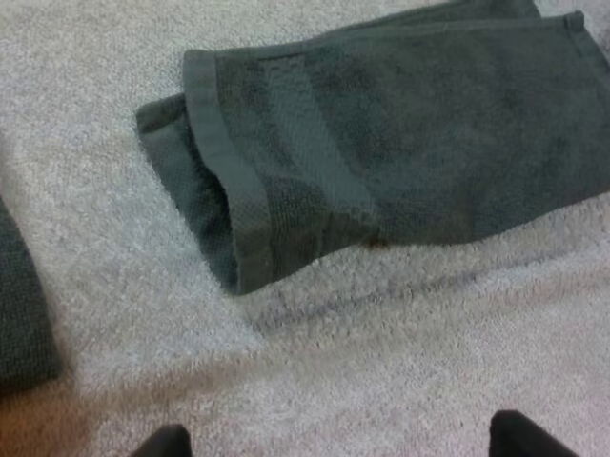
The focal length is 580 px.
Operator: Give me the depth of pixel x=51, y=434. Tell me briefly.
Robot: It's roughly 10.6 inches from the lens.
Operator: Is pixel x=381, y=166 or is pixel x=118, y=383 the farther one from the camera? Tell me briefly.
Robot: Pixel x=381, y=166 is deeper.
Operator: How far would I have to move to get from pixel x=251, y=27 to pixel x=233, y=416 in a straight line? Tell me briefly.
Robot: Estimated: 9.0 inches.
Operator: Estimate the distance from the camera to pixel x=233, y=416. Tell me briefly.
Robot: Estimated at 11.6 inches.
